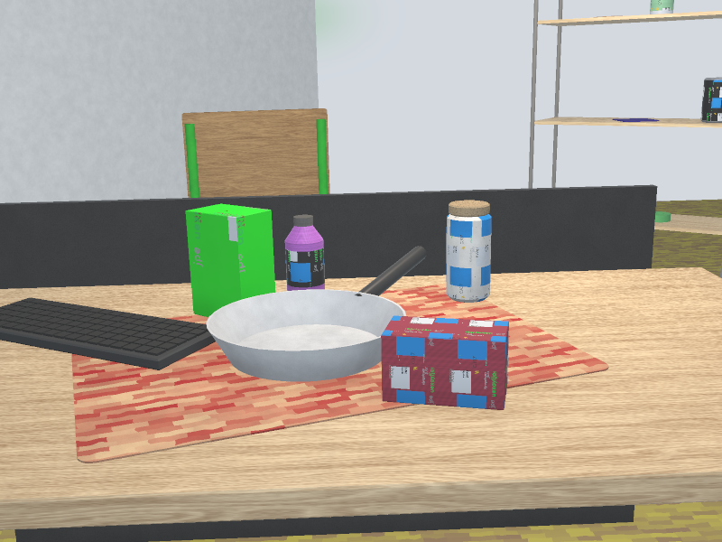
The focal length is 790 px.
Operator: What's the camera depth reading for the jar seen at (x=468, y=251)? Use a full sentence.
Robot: The camera is separated from the jar seen at (x=468, y=251) by 112.1 centimetres.
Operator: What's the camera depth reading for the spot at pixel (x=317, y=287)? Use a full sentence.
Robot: The camera is separated from the spot at pixel (x=317, y=287) by 120.3 centimetres.
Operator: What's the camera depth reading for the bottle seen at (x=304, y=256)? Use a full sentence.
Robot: The camera is separated from the bottle seen at (x=304, y=256) by 118.4 centimetres.
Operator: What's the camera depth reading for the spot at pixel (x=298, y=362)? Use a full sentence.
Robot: The camera is separated from the spot at pixel (x=298, y=362) by 84.8 centimetres.
